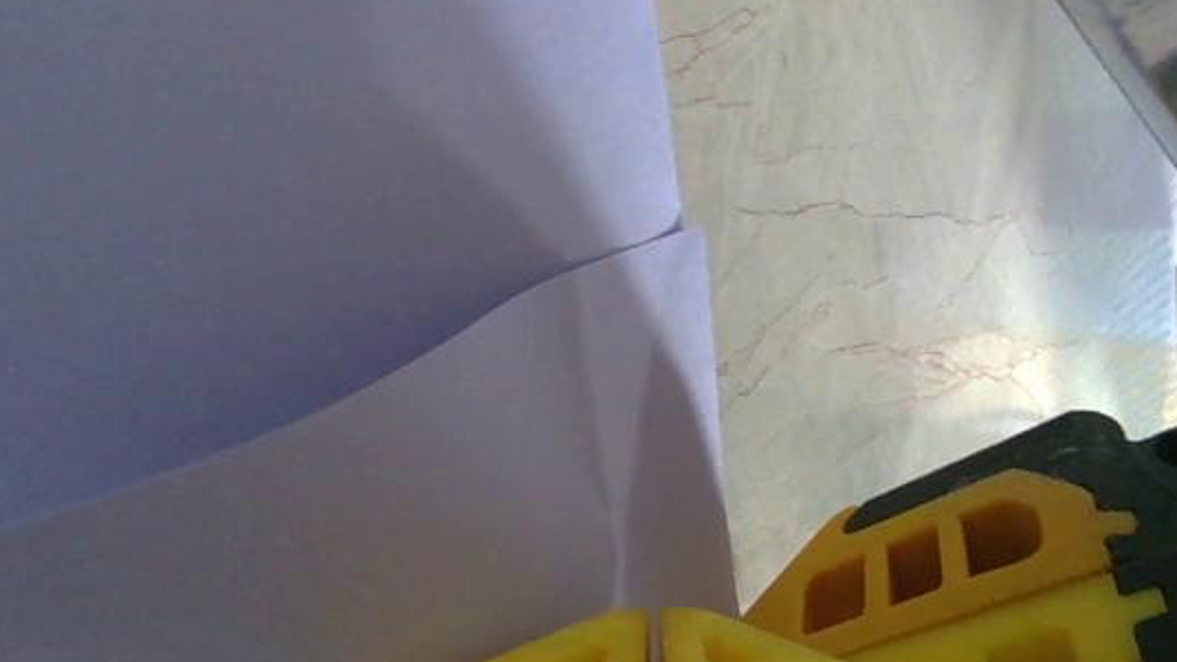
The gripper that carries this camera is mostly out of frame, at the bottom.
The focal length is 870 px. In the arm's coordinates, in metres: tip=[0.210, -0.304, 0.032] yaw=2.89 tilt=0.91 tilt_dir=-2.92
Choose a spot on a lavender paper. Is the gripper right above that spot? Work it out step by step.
Lavender paper: at (287, 238)
Spot straight below the gripper: (559, 618)
Offset right in the picture ~ -0.032 m
Offset up in the picture ~ 0.044 m
Picture right, in the arm's axes = (cos(yaw), sin(yaw)) = (cos(2.89), sin(2.89)) = (-0.969, 0.249)
Picture up, in the arm's axes = (-sin(yaw), cos(yaw)) = (-0.249, -0.969)
Move = offset right * picture right + offset up * picture up = -0.032 * (-0.969, 0.249) + 0.044 * (-0.249, -0.969) = (0.020, -0.051) m
Goal = tip + move = (0.210, -0.304) + (0.020, -0.051) = (0.230, -0.355) m
Distance to move = sqrt(0.020**2 + (-0.051)**2) = 0.055 m
Lined up (within 0.02 m)? 0.055 >= 0.02, so no
